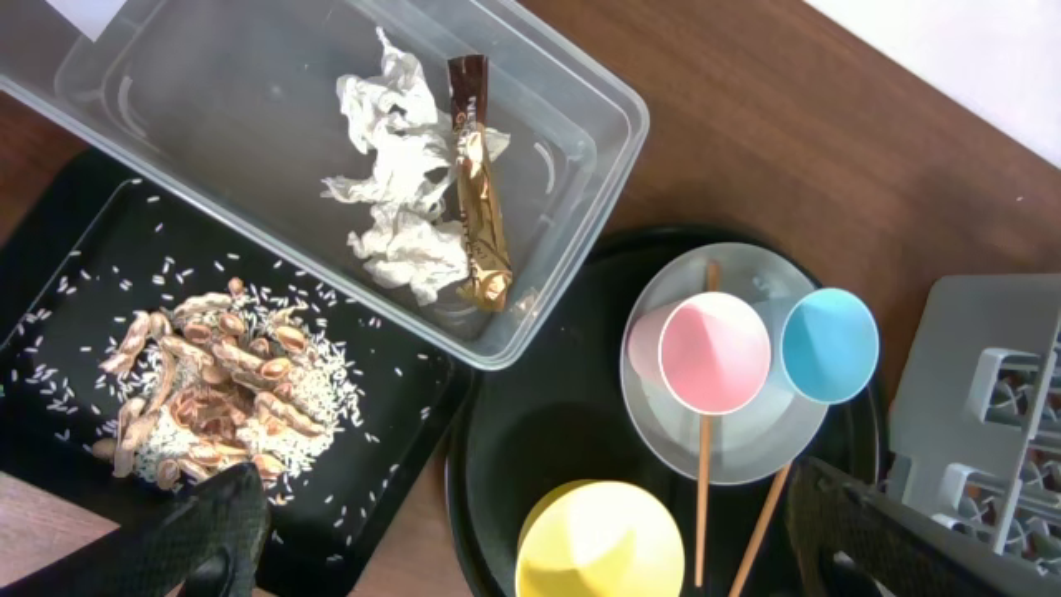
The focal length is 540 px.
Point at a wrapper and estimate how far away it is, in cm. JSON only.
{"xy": [478, 216], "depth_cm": 35.2}
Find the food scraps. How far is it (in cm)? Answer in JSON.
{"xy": [216, 390], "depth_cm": 33.7}
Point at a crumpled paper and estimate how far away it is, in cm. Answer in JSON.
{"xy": [390, 249], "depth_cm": 34.7}
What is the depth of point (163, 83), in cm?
34.7
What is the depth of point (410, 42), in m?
0.386
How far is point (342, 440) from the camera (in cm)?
35.9
